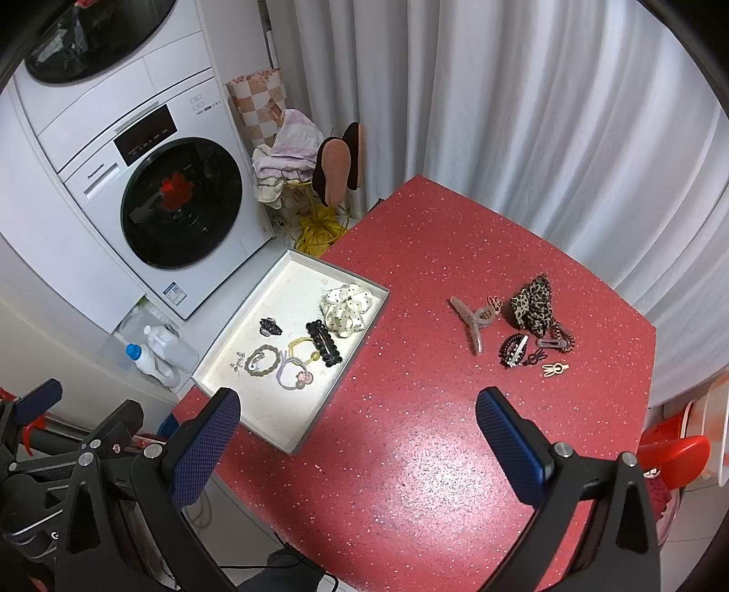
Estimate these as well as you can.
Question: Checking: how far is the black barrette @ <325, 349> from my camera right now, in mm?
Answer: 422 millimetres

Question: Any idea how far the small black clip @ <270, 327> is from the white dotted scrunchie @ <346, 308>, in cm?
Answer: 12.5 centimetres

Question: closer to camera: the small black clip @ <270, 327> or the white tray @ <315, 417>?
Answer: the white tray

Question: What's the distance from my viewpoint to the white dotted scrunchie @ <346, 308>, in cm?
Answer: 43.9 centimetres

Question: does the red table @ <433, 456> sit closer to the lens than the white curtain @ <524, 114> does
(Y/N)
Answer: Y

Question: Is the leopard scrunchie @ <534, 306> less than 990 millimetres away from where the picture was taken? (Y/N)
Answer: Y

